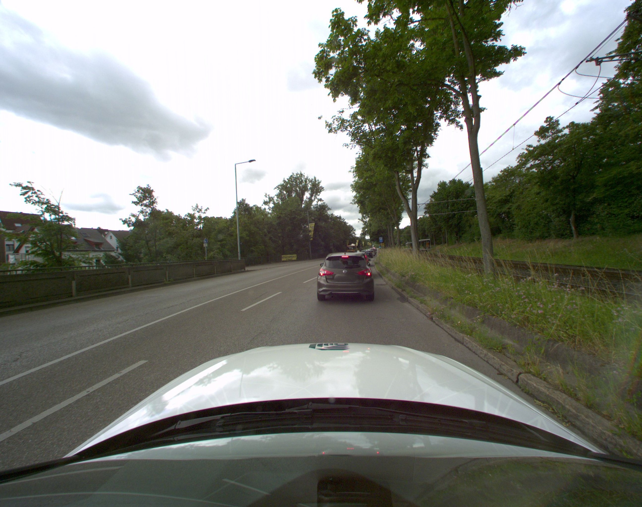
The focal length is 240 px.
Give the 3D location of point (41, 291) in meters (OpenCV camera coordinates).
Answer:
(-8.78, 1.19, 7.43)

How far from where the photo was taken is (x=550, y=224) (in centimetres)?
2136

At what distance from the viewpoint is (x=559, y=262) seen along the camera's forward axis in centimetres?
1594

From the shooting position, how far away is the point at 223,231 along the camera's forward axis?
30649 mm

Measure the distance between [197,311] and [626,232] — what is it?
24.7 m

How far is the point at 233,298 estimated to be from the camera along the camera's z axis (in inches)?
321

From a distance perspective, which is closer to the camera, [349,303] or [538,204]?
[349,303]

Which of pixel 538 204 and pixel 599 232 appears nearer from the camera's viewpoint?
pixel 599 232

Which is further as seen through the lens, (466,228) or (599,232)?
(466,228)

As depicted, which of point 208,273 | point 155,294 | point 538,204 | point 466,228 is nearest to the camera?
point 155,294

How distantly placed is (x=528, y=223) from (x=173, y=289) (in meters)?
31.0

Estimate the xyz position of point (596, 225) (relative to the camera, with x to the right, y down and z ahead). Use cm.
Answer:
(1990, -190, 1767)

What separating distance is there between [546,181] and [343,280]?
21815 millimetres

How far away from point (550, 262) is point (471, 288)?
17119mm

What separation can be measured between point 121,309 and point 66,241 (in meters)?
14.2

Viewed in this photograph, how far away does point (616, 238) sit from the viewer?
611 inches

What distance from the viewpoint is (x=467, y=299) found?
189 inches

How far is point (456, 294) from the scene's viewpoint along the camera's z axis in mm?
5201

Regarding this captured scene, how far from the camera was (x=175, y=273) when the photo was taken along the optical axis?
43.2 feet

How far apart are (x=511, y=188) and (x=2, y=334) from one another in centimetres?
3818

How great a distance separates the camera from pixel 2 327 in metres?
5.39

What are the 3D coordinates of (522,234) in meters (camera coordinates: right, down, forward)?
(21.26, -1.83, 25.86)

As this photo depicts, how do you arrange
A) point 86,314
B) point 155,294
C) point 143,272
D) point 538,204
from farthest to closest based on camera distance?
point 538,204 > point 143,272 > point 155,294 > point 86,314
